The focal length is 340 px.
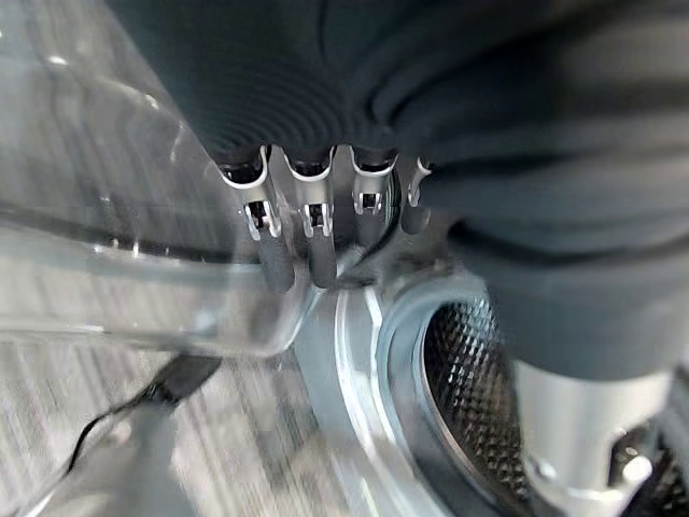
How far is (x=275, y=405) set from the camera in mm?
660

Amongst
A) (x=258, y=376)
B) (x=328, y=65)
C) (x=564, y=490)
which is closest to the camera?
(x=328, y=65)

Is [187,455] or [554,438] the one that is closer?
[554,438]

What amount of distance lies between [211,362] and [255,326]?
400 mm

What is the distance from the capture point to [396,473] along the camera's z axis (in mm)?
502

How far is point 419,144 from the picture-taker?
0.227ft

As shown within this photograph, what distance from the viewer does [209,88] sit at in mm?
72

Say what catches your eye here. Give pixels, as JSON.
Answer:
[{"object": "drum", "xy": [475, 389]}]

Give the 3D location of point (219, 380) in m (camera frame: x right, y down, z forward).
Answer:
(-0.248, 0.191, 0.620)

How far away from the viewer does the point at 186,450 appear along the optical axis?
579 millimetres

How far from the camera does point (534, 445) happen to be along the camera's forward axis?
82 millimetres

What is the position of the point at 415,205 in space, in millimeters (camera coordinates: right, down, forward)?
(26, -30, 139)

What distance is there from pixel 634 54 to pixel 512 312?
4.6cm

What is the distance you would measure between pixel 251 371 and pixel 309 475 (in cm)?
24.2

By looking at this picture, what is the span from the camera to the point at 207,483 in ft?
1.922

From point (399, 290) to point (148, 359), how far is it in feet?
1.477

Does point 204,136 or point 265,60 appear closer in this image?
point 265,60

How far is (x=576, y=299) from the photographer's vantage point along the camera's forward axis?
0.193 ft
